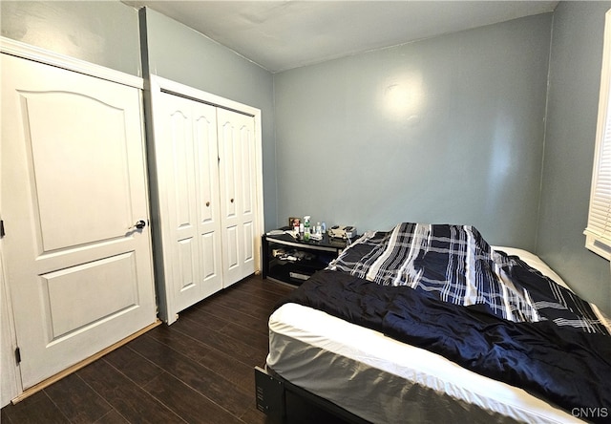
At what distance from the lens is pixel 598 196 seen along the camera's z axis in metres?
1.36

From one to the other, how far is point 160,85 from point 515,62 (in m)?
2.99

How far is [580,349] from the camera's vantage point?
95cm

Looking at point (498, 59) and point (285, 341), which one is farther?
point (498, 59)

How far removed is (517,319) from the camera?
1.21m

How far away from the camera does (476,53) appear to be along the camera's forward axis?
91.7 inches

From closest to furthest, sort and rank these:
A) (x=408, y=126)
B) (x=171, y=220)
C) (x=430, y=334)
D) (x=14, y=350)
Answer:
(x=430, y=334), (x=14, y=350), (x=171, y=220), (x=408, y=126)

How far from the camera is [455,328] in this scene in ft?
3.67

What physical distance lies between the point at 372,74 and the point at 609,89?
187 centimetres

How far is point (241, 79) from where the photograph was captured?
2863 mm

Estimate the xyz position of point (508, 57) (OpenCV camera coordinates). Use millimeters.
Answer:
(1763, -1340, 2229)

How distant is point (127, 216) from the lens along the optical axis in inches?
79.0

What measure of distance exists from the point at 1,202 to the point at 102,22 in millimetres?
1368

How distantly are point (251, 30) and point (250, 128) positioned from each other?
98cm

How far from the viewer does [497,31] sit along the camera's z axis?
2.24 m

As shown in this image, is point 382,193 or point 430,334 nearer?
point 430,334

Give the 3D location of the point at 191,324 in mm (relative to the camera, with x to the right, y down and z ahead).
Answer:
(-993, 977, 2232)

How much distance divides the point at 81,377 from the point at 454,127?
3530 millimetres

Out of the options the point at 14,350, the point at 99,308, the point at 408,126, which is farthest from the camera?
the point at 408,126

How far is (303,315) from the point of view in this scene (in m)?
1.30

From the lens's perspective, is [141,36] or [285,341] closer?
[285,341]

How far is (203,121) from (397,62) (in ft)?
6.67

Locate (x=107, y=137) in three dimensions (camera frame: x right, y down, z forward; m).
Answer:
(-1.43, -0.53, 1.85)
